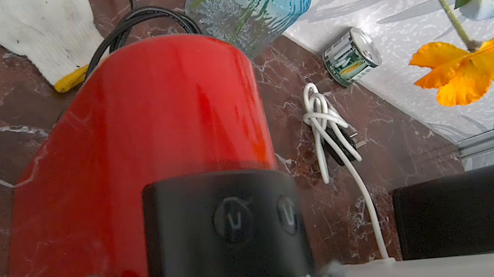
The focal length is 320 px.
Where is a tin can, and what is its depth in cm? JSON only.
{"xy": [353, 56], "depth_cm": 54.0}
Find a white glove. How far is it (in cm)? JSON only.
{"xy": [22, 0], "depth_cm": 30.2}
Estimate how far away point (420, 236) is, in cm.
46.6
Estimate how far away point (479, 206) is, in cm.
42.3
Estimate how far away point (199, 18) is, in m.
0.42
